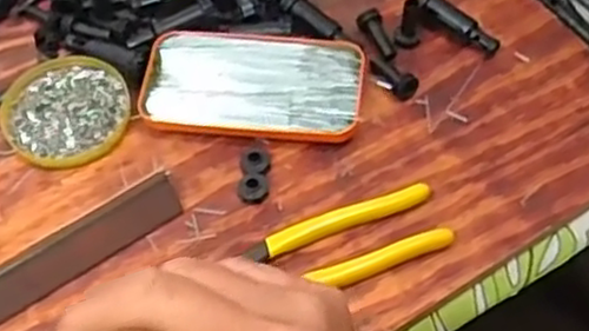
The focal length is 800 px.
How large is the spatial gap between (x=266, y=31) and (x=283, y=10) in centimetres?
2.1

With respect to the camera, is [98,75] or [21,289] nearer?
[21,289]

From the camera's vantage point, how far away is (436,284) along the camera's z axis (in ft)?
1.543

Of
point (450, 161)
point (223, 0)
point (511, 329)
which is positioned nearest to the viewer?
point (450, 161)

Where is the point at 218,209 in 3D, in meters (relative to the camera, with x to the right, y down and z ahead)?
(-0.048, 0.028, 0.511)

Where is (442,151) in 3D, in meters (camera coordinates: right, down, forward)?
(0.097, -0.009, 0.522)

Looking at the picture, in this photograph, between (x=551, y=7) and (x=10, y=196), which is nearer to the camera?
(x=10, y=196)

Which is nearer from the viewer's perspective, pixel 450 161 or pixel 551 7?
pixel 450 161

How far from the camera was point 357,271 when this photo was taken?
0.478 metres

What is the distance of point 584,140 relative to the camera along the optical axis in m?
0.522

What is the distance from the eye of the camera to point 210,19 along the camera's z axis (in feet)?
1.878

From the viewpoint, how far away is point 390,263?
479 mm

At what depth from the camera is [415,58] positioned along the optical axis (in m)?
0.566

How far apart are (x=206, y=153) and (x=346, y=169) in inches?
3.69

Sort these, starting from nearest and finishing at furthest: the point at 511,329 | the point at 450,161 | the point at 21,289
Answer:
the point at 21,289 → the point at 450,161 → the point at 511,329

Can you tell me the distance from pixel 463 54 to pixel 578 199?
0.439 ft

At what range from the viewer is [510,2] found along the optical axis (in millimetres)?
593

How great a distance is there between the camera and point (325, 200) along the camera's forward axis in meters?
0.507

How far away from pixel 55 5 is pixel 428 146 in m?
0.288

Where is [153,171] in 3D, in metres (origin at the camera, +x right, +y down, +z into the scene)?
(-0.091, 0.004, 0.521)

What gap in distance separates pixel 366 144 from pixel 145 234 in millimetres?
154

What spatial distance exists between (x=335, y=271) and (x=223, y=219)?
0.079 meters

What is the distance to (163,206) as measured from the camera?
50.1 centimetres
